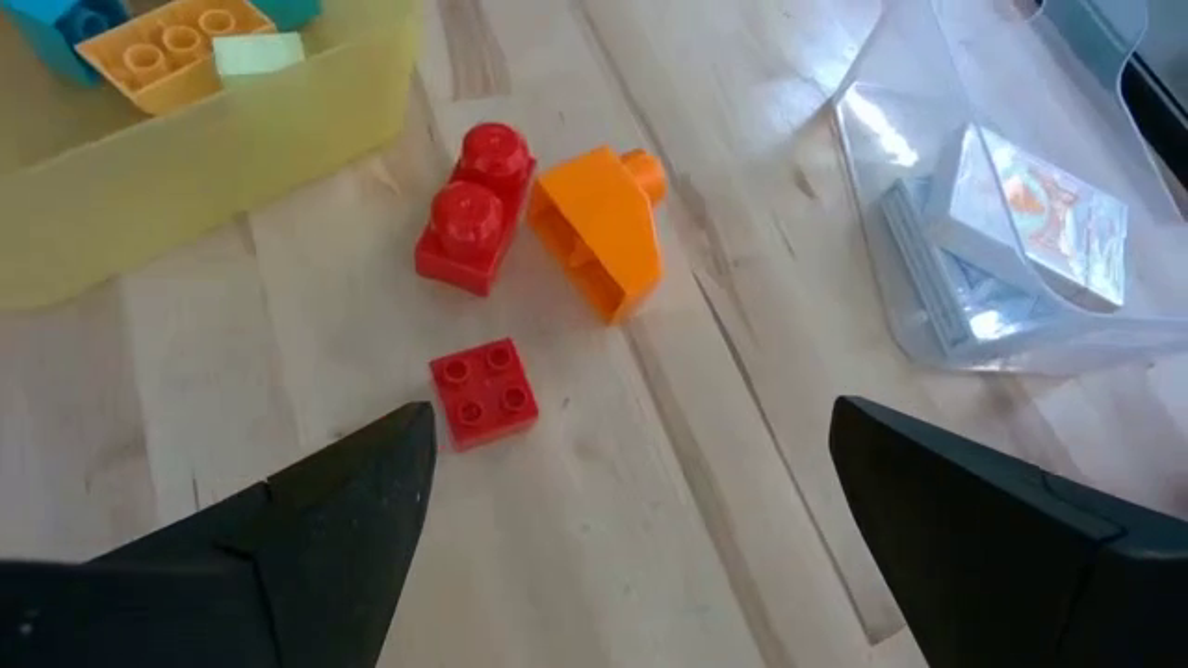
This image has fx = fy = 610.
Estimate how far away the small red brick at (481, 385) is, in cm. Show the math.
Actual size ≈ 3.3 cm
Opposite edges: (470, 349), (498, 435)
Apparent size = √((498 - 470)² + (435 - 349)²) = 90 px
Distance = focal length · actual size / apparent size = 610 · 3.3 / 90 = 22.4 cm
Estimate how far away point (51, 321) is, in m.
0.212
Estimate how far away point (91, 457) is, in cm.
19.9
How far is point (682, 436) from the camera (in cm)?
24.7
